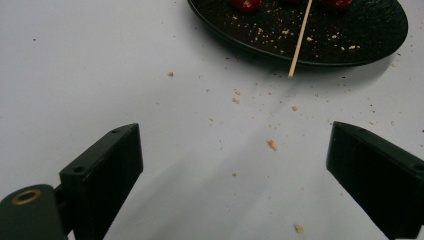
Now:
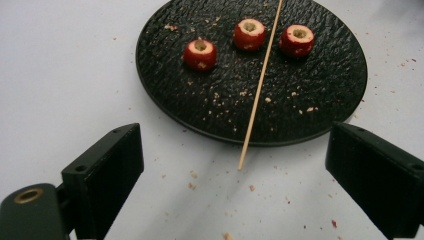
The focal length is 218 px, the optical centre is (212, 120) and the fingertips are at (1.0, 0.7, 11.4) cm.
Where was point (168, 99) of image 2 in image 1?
[217, 23]
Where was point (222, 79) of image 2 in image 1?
[265, 20]
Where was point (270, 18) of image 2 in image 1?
out of view
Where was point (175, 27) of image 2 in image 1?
out of view
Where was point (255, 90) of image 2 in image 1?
[298, 30]
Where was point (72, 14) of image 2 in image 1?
out of view
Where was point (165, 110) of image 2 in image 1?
[215, 28]
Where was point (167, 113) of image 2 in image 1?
[217, 31]
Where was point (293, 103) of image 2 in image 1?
[334, 43]
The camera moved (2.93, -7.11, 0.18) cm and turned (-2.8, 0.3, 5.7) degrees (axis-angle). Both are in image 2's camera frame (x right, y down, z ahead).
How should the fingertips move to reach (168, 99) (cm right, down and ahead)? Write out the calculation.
Match in image 1: (217, 23)
Lens distortion: small
Corrected for the turn = (217, 23) rotated by (2.8, -0.3, -5.7) degrees = (206, 10)
Shift in y = 10 - 99 = -89 px
Pixels from centre = 10 - 120 = -110 px
Depth = (focal length * move down - pixels from centre * move ahead) / shift = (218 * (-7.11) - (-110) * 0.18) / (-89) = (-1549.98 - (-19.8)) / (-89) = -1530.18 / (-89) = 17.2 cm
Right of the camera = (x - centre x) * depth / focal length = (168 - 212) * 17.2 / 218 = -3.5 cm
Down from the camera = (y - centre y) * depth / focal length = (99 - 120) * 17.2 / 218 = -1.7 cm
Offset = (right, down, depth) - fingertips = (-3.5, -1.7, 17.2) - (1.0, 0.7, 11.4) = (-4.5, -2.4, 5.8) cm
Between the fingers? no
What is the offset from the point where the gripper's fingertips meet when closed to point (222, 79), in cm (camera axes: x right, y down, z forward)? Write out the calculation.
Match in image 1: (265, 20)
Lens distortion: small
Corrected for the turn = (265, 20) rotated by (2.8, -0.3, -5.7) degrees = (254, 2)
Shift in y = 2 - 79 = -77 px
Pixels from centre = 2 - 120 = -118 px
Depth = (focal length * move down - pixels from centre * move ahead) / shift = (218 * (-7.11) - (-118) * 0.18) / (-77) = (-1549.98 - (-21.24)) / (-77) = -1528.74 / (-77) = 19.9 cm
Right of the camera = (x - centre x) * depth / focal length = (222 - 212) * 19.9 / 218 = 0.9 cm
Down from the camera = (y - centre y) * depth / focal length = (79 - 120) * 19.9 / 218 = -3.7 cm
Offset = (right, down, depth) - fingertips = (0.9, -3.7, 19.9) - (1.0, 0.7, 11.4) = (-0.1, -4.4, 8.5) cm
Between the fingers? no
